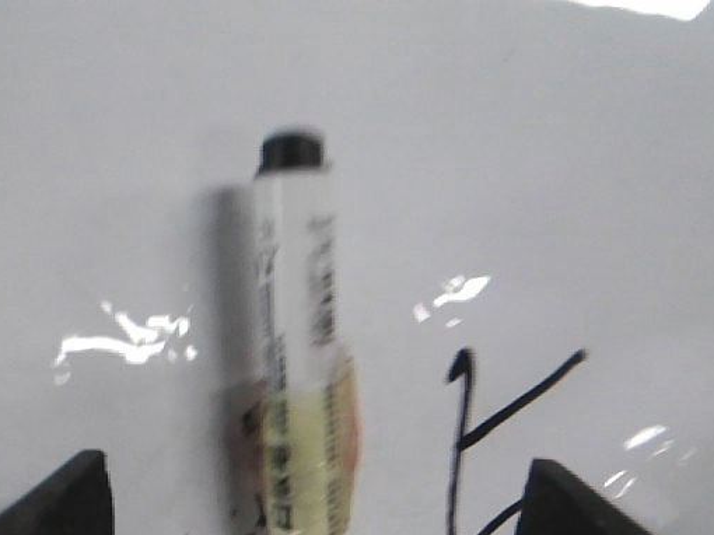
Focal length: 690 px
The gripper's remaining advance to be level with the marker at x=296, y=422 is 2 cm.
